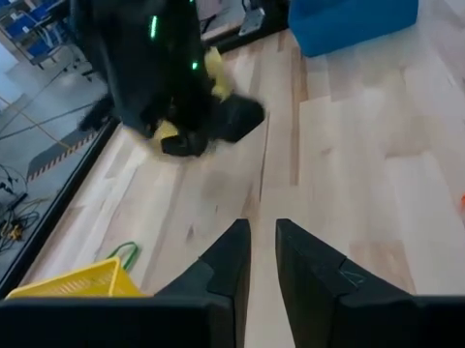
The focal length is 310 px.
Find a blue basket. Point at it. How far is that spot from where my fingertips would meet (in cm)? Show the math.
Where the fingertips would meet: at (263, 231), depth ≈ 11.0 cm
Blue basket: at (331, 23), depth ≈ 47.1 cm
Forward = object depth − fingertip depth = 47.1 − 11.0 = 36.1 cm
Right of the fingertips ≈ 13.7 cm
Down from the fingertips ≈ -25.1 cm
Distance = √(forward² + right² + down²) = √(36.1² + 13.7² + (-25.1)²) = 46.1 cm
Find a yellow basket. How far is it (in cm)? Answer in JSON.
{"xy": [101, 280], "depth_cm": 31.3}
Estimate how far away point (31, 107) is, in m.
4.899
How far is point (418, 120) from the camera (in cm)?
32.9
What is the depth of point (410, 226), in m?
0.257
